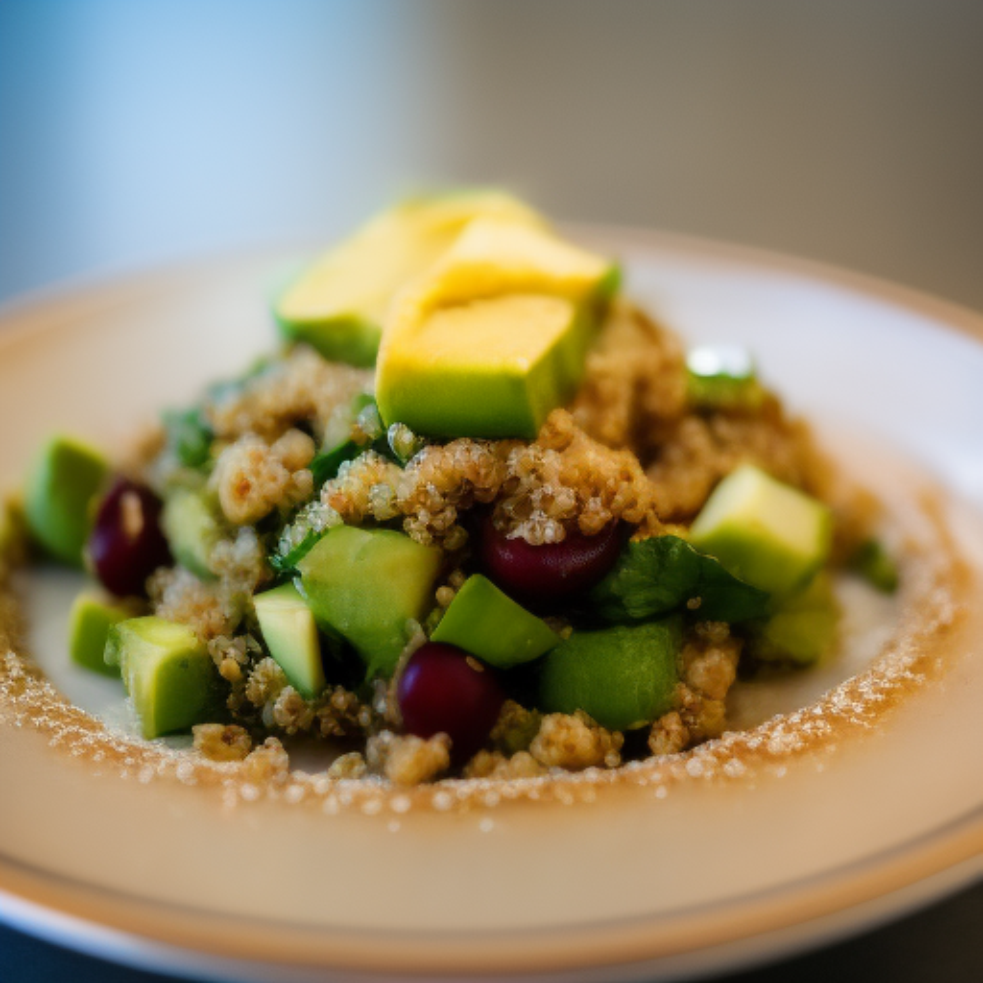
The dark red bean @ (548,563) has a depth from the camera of 22 cm.
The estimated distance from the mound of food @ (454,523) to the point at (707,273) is 12 cm.
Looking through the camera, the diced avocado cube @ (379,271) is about 26 cm away.
